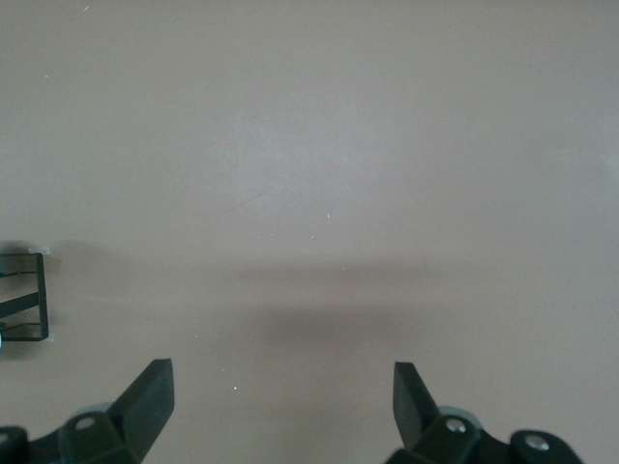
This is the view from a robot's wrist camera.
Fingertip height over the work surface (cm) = 39.1
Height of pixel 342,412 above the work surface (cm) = 0.0
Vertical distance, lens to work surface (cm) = 54.9
